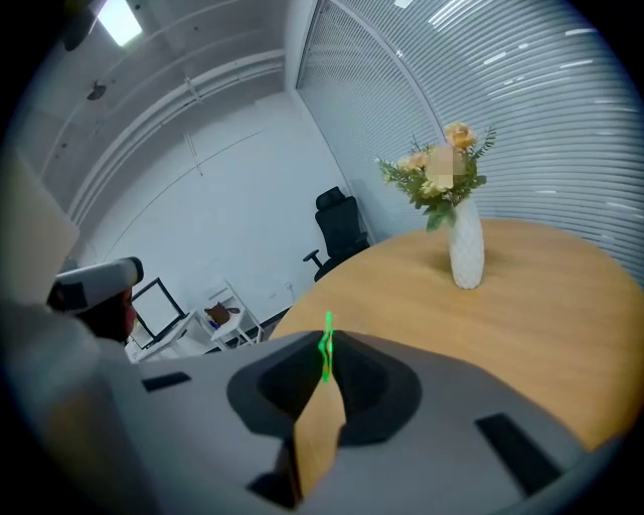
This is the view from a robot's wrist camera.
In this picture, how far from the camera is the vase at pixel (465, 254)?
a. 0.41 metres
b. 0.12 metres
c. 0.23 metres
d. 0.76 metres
c. 0.23 metres

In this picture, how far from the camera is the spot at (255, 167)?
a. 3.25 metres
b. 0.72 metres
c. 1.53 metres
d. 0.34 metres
c. 1.53 metres

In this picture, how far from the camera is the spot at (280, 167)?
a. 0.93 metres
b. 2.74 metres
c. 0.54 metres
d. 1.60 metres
d. 1.60 metres

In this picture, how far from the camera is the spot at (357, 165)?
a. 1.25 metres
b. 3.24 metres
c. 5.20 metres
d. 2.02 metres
a. 1.25 metres

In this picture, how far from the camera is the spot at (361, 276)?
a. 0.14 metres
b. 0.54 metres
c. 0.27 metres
b. 0.54 metres

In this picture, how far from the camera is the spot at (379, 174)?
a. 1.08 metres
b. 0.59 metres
a. 1.08 metres

